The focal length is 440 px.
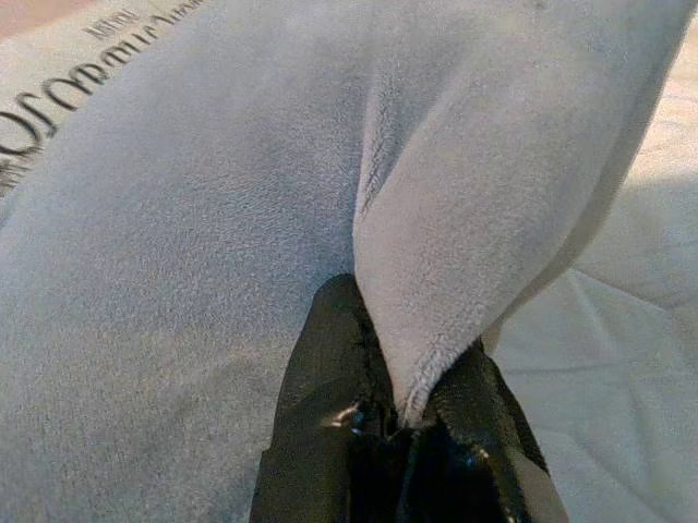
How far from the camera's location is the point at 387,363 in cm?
6.4

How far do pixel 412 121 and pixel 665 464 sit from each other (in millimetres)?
199

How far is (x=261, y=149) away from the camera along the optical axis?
10.7 cm

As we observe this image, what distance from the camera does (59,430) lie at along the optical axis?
82mm

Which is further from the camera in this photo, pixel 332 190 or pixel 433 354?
pixel 332 190

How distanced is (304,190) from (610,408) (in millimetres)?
204

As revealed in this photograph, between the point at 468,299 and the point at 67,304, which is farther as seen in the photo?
the point at 67,304

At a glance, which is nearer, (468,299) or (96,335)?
(468,299)

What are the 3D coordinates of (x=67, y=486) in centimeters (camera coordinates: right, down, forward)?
(-5.0, 4.1, 7.8)

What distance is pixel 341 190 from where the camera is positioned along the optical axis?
0.100 metres

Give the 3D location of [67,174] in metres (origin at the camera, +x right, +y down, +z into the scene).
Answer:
(-0.073, -0.021, 0.115)

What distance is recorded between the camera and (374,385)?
6.0 cm

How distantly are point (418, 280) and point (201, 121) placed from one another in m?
0.078

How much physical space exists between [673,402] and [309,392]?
0.718 feet

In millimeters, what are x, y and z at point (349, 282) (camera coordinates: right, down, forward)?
(0, 5, 78)

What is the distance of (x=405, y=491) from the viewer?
60 mm

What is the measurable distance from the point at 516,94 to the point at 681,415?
0.651 feet

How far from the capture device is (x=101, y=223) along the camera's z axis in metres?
0.104

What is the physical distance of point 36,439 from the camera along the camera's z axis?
3.21 inches

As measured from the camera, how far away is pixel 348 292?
0.075 m

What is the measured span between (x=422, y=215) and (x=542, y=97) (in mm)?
32
